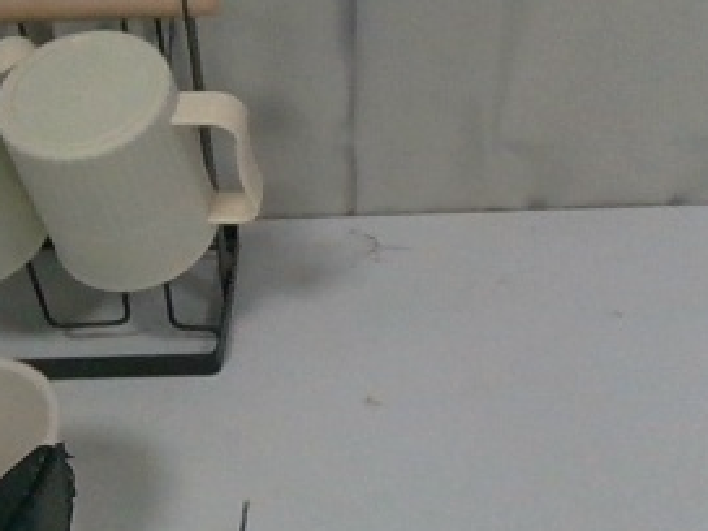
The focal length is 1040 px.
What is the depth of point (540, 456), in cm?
47.0
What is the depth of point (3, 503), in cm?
8.7
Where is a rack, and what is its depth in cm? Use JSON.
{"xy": [121, 342], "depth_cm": 54.0}
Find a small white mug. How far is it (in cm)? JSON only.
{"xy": [97, 121], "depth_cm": 42.5}
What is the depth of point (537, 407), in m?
0.50
